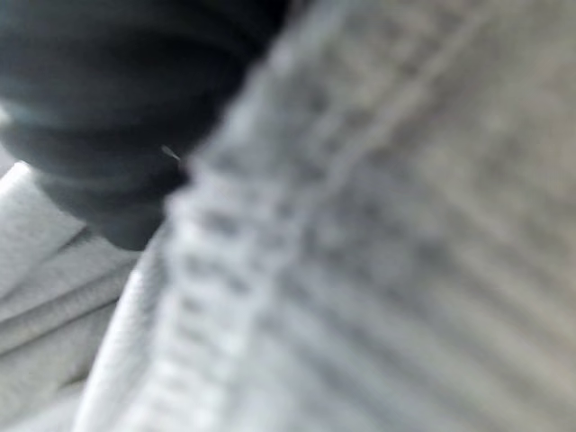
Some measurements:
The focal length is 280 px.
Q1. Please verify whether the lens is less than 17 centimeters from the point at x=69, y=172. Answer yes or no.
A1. Yes.

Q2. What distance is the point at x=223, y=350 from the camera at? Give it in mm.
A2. 77 millimeters.

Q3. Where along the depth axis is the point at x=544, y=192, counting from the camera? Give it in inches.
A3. 2.5 inches.

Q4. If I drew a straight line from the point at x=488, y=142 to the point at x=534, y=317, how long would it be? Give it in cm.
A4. 4.1 centimeters.

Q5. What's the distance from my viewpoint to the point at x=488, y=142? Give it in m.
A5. 0.069 meters.

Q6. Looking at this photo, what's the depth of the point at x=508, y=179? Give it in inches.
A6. 2.7 inches.

